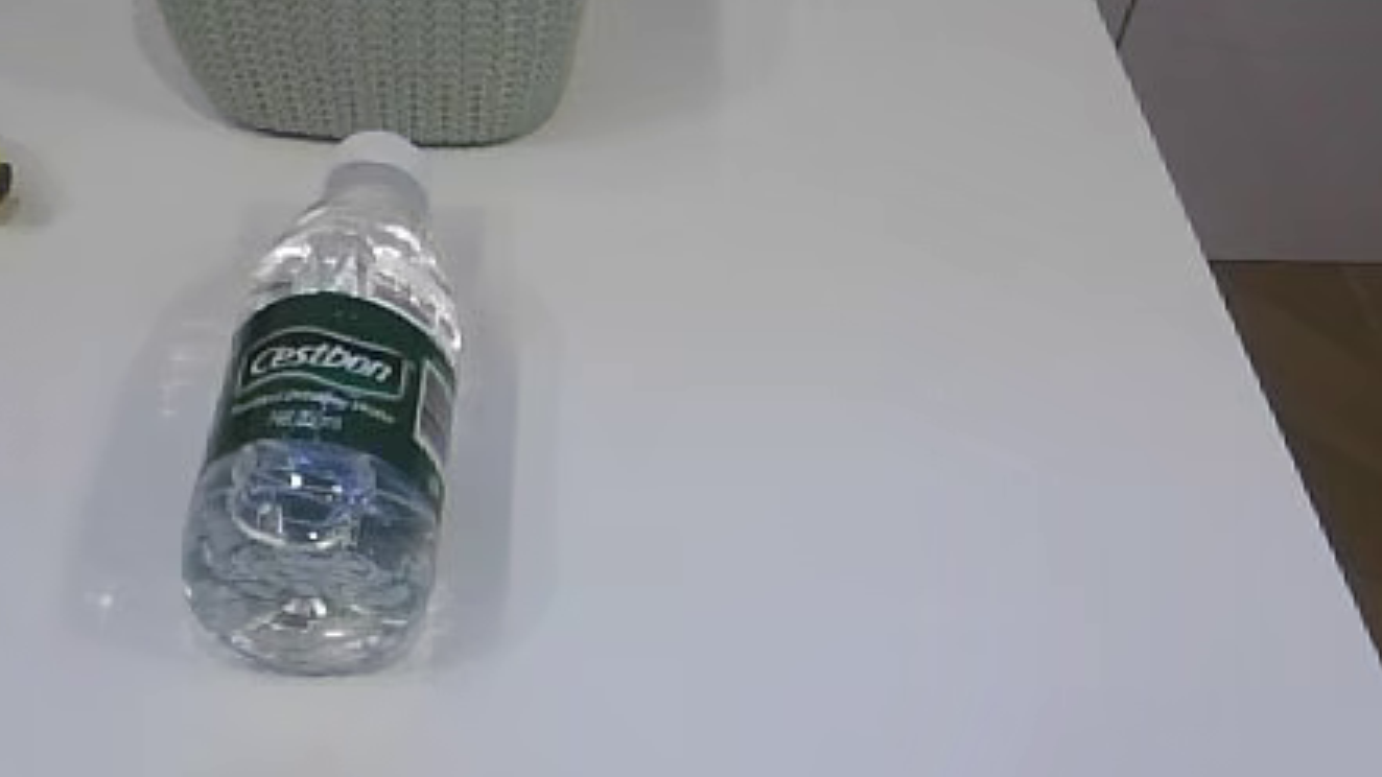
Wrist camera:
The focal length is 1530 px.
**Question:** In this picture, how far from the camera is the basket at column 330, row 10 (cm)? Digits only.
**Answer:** 48.3

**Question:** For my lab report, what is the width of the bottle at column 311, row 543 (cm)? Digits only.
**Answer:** 5.7

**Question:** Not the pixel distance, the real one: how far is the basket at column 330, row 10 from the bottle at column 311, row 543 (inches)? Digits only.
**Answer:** 8.4

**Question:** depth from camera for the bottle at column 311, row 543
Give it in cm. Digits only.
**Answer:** 35.6

